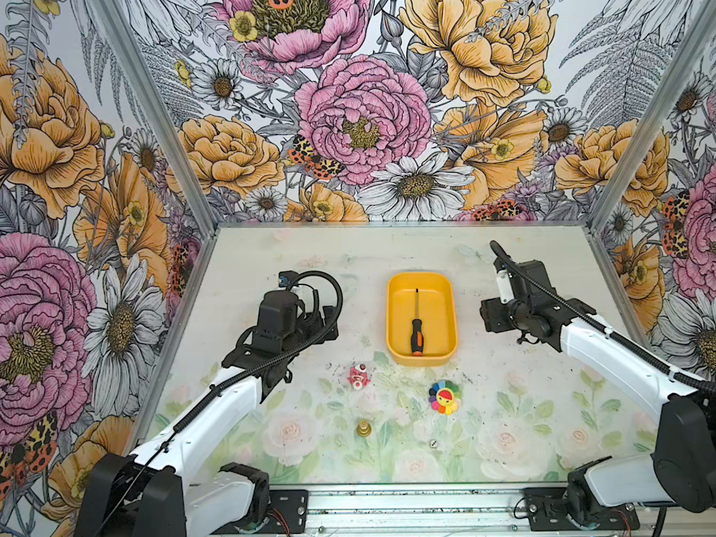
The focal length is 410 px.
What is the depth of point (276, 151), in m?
1.08
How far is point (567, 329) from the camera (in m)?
0.60
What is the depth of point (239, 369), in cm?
58.8
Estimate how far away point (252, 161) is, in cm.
110.7
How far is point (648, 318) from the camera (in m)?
1.04
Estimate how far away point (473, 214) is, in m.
1.27
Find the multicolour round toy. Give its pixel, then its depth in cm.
(445, 395), 88.0 cm
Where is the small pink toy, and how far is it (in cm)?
(359, 378), 88.0 cm
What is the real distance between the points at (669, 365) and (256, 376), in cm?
54.0
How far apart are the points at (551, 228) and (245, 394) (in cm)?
103.2
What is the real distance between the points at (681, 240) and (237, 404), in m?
0.98
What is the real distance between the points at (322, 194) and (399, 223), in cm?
25.9
